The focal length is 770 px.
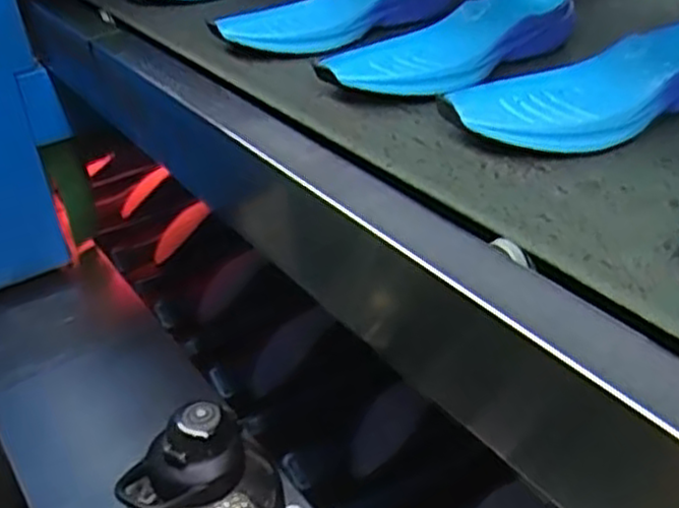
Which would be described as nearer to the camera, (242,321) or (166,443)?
(166,443)

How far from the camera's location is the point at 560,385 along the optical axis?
77.3 centimetres

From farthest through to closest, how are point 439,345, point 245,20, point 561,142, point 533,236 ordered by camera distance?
point 245,20
point 439,345
point 561,142
point 533,236

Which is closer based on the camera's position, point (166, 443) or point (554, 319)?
point (554, 319)

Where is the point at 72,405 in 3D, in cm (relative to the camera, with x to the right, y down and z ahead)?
(-32.1, 18.3, 93.8)

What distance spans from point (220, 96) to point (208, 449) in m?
0.284

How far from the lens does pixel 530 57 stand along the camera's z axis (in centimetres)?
65.8

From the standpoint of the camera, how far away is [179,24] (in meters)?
0.795

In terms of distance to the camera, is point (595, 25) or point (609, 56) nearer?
point (609, 56)

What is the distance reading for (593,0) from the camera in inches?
31.53

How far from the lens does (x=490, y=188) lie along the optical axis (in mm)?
494

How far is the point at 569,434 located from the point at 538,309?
1.450 feet

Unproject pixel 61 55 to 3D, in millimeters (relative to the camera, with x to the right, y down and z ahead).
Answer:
(-312, -223, 871)

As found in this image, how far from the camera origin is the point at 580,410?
0.772 m

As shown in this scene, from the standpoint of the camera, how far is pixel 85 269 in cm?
116.2

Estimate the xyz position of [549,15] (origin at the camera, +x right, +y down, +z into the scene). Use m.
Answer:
(0.182, -0.207, 0.670)

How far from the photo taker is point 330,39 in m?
0.710

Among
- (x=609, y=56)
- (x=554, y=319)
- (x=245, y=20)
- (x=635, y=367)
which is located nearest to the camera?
(x=635, y=367)

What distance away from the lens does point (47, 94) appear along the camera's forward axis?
3.373ft

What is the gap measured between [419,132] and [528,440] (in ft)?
1.257

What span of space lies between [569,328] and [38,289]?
0.880 m

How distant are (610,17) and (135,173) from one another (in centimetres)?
86.1

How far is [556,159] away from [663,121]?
0.308 feet
